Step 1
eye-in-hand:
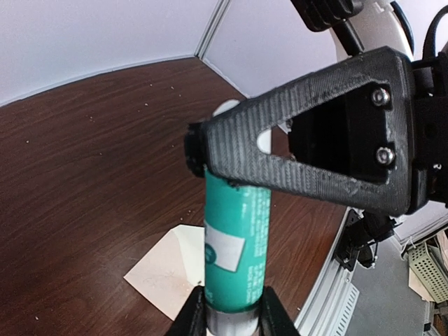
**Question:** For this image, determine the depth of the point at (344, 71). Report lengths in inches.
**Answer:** The point at (344, 71) has a depth from the camera of 2.5 inches.

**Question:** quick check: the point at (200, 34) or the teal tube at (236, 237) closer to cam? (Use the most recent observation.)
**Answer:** In the depth comparison of the point at (200, 34) and the teal tube at (236, 237), the closer one is the teal tube at (236, 237).

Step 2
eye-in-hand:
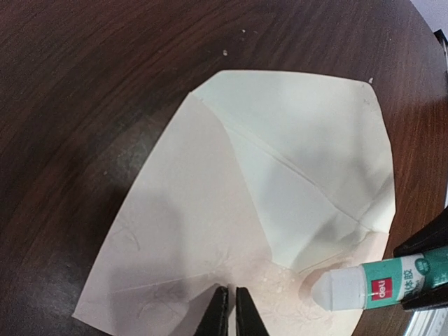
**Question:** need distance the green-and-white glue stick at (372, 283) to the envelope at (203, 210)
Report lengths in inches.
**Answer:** The distance separating the green-and-white glue stick at (372, 283) and the envelope at (203, 210) is roughly 3.2 inches.

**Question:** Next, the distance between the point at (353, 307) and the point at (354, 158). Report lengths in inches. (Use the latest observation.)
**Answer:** The point at (353, 307) and the point at (354, 158) sit about 3.5 inches from each other.

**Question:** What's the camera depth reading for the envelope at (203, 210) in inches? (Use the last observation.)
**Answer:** The range from the camera to the envelope at (203, 210) is 3.9 inches.

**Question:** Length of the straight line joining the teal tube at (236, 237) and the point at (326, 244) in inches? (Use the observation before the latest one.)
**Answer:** The distance from the teal tube at (236, 237) to the point at (326, 244) is 19.9 inches.

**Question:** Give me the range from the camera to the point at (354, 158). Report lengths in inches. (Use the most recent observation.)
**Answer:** Along the camera's viewing axis, the point at (354, 158) is 5.3 inches out.

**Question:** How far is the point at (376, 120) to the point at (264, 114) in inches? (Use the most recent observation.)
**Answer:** A straight line from the point at (376, 120) to the point at (264, 114) would be 3.9 inches long.

